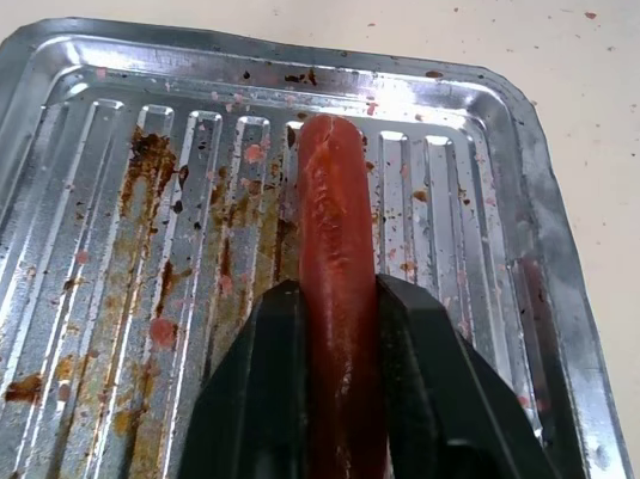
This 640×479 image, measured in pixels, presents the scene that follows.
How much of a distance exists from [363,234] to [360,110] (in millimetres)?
65

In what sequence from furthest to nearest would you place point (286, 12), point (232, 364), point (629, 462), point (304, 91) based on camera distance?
point (286, 12) → point (304, 91) → point (629, 462) → point (232, 364)

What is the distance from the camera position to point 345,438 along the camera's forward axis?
0.248 feet

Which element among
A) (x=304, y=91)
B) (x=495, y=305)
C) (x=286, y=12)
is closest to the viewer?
(x=495, y=305)

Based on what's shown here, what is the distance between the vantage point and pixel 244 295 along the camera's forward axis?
113mm

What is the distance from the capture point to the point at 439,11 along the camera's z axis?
184mm

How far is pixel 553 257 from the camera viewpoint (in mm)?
121

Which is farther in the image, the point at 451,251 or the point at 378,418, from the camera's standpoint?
the point at 451,251

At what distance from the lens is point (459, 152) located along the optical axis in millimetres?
147

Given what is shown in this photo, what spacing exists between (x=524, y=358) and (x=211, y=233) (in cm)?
8.4

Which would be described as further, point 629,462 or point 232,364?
point 629,462

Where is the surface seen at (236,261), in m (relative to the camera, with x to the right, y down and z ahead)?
(-0.021, 0.005, 0.118)

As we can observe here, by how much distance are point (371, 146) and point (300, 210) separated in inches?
1.80

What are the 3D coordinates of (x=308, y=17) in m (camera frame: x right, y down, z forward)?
(-0.004, -0.080, 0.171)

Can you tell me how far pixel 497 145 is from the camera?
0.145 metres

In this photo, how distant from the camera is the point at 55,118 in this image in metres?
0.133

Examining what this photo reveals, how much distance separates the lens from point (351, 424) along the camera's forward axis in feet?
0.251

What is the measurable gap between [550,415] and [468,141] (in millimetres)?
83

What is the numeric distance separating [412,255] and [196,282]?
56mm

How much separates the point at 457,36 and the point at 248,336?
147 mm

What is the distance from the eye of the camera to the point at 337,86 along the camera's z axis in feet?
0.479

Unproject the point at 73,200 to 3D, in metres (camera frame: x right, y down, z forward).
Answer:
(-0.065, -0.010, 0.124)

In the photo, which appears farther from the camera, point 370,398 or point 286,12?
point 286,12
